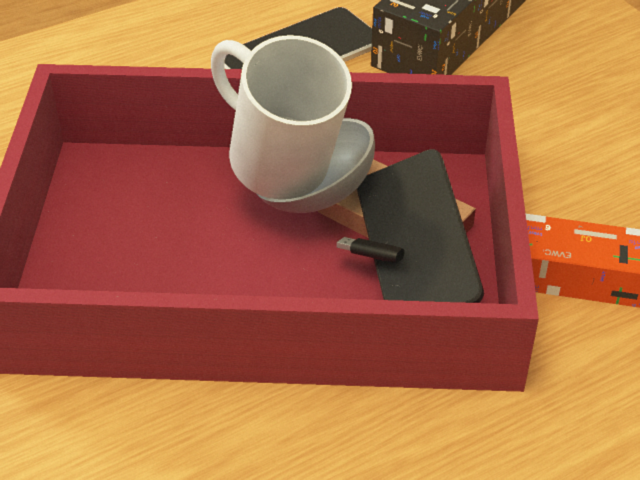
Is it point <14, 313> or the mug @ <287, 93> that's closer to the camera?
=> point <14, 313>
Can you tell how far point <71, 130> is from the camera?
=> approximately 0.973 meters
Is it the case that point <527, 28> lies farther from the camera than the USB stick @ <372, 249>?
=> yes
How much is the distance from the USB stick @ <372, 249> to the phone @ <423, 231>?
=> approximately 0.041 meters
